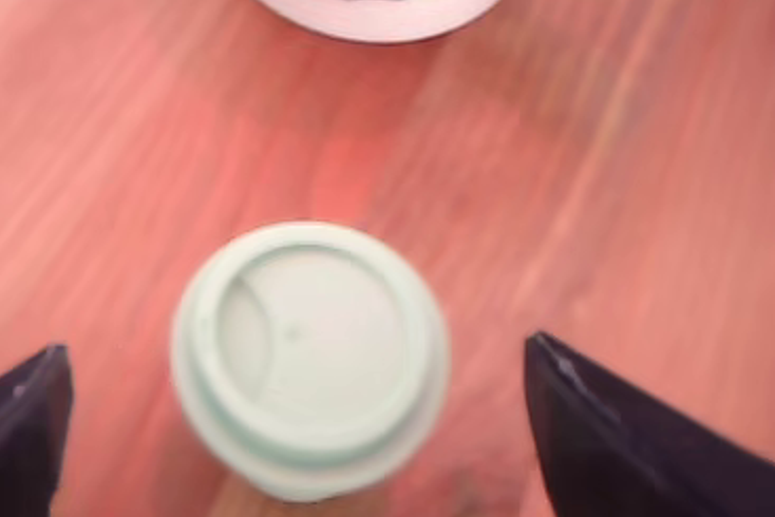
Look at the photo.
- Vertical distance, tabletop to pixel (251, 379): 36mm.
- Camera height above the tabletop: 159mm.
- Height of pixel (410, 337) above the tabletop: 36mm.
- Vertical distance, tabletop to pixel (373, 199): 0mm.
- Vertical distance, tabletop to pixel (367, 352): 36mm.
